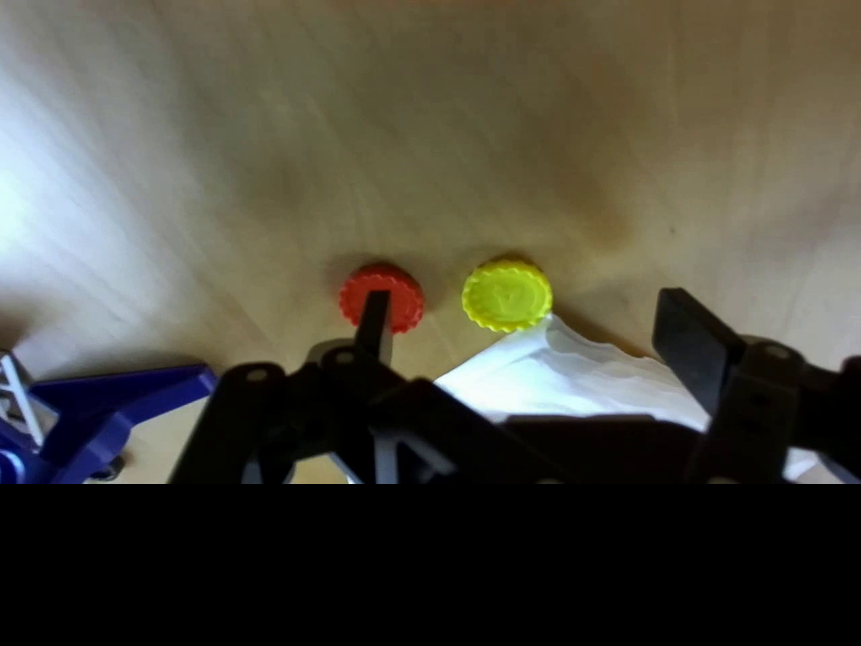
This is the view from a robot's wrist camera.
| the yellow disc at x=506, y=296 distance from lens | 7.0 in. |
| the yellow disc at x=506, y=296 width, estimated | 1.3 in. |
